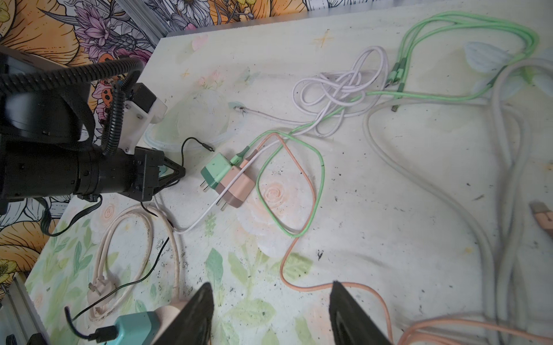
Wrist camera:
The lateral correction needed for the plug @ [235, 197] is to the left.
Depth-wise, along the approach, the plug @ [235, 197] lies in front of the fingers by 17.4 centimeters.
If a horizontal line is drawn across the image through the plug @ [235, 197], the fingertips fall below it.
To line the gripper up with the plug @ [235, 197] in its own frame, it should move 4.8 centimeters left and 5.3 centimeters down.
